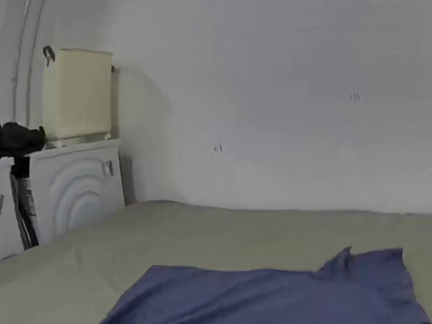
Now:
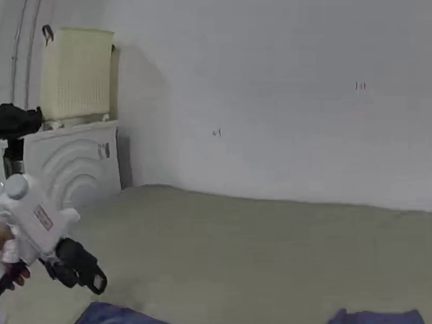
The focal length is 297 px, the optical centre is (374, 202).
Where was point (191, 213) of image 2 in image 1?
[198, 225]
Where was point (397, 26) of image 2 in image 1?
[387, 39]
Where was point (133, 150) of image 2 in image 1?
[136, 168]
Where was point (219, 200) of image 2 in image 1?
[223, 212]
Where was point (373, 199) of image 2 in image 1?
[372, 204]
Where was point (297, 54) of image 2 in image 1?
[293, 69]
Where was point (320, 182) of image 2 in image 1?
[320, 191]
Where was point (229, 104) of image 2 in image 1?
[229, 120]
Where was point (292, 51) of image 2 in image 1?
[288, 66]
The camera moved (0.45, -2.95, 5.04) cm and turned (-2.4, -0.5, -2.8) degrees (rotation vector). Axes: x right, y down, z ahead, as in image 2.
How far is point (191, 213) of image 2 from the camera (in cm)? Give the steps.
Same point in image 1: (198, 225)
Lens distortion: too large to triangulate
Estimated depth: about 90.7 cm
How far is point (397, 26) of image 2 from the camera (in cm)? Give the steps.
Same point in image 1: (387, 39)
Lens distortion: too large to triangulate
Estimated depth: about 100.3 cm
